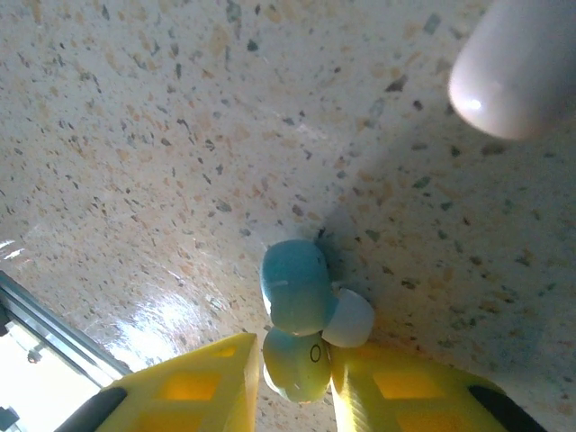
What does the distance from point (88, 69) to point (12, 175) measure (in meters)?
0.080

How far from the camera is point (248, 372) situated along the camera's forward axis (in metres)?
0.076

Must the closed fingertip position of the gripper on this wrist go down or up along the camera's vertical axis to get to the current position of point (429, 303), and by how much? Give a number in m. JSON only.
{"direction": "up", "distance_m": 0.018}

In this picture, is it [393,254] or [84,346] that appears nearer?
[393,254]

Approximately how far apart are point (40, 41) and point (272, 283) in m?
0.085

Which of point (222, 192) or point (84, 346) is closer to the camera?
point (222, 192)

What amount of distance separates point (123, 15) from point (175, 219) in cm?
4.9

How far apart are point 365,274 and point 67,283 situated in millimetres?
152

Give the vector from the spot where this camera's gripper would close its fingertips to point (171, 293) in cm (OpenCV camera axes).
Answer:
(-4.1, -0.9, 2.6)

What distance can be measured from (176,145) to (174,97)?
0.011 metres

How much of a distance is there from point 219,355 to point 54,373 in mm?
281

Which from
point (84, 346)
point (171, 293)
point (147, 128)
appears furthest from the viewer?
point (84, 346)

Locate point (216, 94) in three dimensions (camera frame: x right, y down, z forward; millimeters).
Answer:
(-14, -25, 70)

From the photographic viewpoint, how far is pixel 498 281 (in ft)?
0.198

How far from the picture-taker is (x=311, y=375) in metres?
0.084

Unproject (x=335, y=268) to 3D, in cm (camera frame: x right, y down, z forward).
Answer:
(1.0, 1.1, 7.7)

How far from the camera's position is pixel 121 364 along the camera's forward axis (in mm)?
183

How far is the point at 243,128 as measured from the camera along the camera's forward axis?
0.070 meters

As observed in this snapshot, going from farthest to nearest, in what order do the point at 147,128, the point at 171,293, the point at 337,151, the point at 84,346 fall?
the point at 84,346 > the point at 171,293 > the point at 147,128 > the point at 337,151

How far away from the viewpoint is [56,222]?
0.450 feet

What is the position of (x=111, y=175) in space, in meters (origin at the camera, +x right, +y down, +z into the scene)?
(-0.052, -0.013, 0.102)

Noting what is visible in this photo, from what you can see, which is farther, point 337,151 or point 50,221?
point 50,221

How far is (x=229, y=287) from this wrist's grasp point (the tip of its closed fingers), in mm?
25

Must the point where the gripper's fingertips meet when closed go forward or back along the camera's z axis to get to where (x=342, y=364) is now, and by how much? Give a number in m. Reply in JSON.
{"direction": "back", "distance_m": 0.018}

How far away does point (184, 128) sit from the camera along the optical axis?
7.9 cm

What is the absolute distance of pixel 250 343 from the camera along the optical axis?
8.2 centimetres

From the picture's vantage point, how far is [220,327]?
0.374 feet
